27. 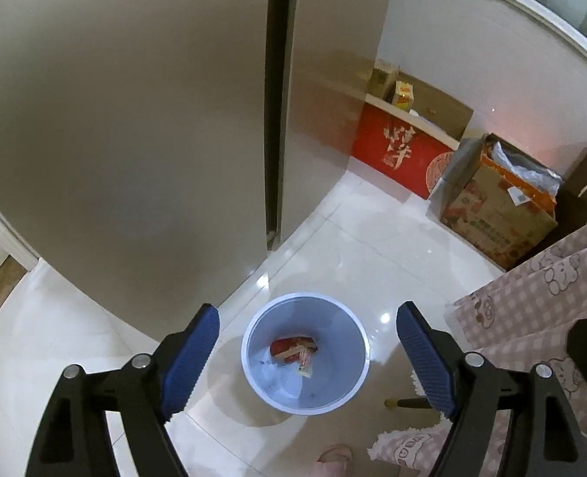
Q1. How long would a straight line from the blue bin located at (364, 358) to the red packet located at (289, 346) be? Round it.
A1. approx. 27cm

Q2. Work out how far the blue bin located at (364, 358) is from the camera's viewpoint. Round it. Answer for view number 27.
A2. approx. 48cm

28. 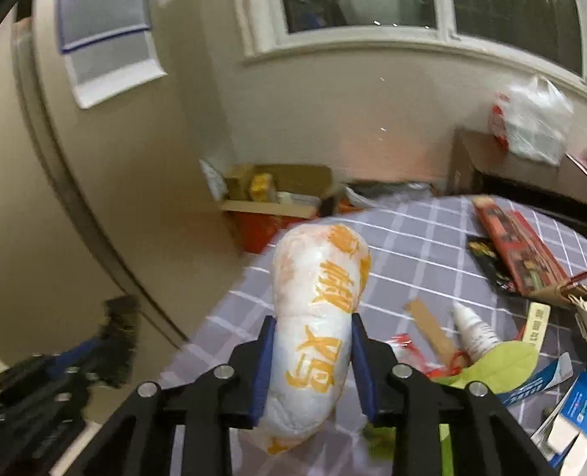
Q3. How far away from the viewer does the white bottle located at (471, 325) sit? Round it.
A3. approx. 14cm

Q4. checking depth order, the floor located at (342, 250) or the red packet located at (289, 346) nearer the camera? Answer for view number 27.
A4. the red packet

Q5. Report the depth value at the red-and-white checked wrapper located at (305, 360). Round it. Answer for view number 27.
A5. approx. 68cm

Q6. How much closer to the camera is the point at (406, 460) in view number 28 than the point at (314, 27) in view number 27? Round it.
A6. 33cm

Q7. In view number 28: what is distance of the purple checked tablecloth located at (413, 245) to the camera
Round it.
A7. approx. 24cm

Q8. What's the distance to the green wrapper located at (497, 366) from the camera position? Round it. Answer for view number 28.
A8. approx. 11cm

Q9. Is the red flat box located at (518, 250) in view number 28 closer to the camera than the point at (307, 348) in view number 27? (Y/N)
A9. Y

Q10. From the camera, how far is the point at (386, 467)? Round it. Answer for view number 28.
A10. approx. 10cm

